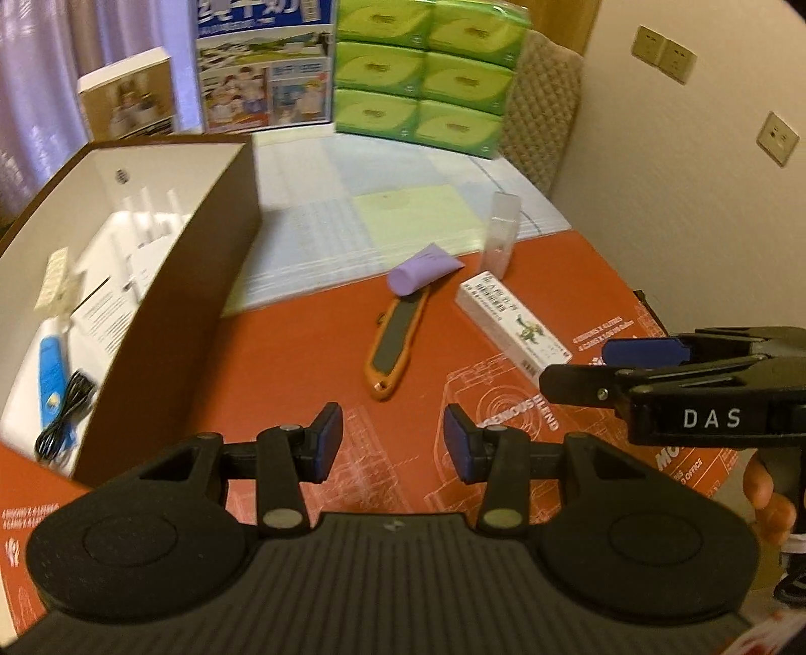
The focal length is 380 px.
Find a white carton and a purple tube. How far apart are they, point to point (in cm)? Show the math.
White carton: pixel (514, 323), depth ≈ 34.0 cm
Purple tube: pixel (422, 270), depth ≈ 34.5 cm
Difference across the image ≈ 10.0 cm
Depth difference = 34.5 - 34.0 = 0.5 cm
Total distance = √(difference across the image² + depth difference²) = √(10.0² + 0.5²) = 10.0 cm
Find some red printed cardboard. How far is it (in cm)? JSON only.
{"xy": [313, 353], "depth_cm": 32.7}
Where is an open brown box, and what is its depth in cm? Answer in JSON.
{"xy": [192, 303], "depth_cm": 26.8}
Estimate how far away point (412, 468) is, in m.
0.274
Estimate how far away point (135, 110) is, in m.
0.352
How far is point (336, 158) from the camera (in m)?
0.514
